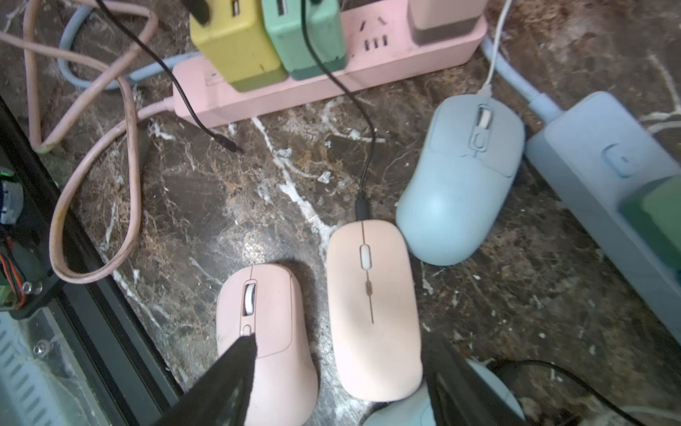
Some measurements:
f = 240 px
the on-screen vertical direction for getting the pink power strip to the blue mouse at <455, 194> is down
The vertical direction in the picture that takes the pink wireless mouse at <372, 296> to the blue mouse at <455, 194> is up.
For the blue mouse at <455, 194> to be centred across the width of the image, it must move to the left.
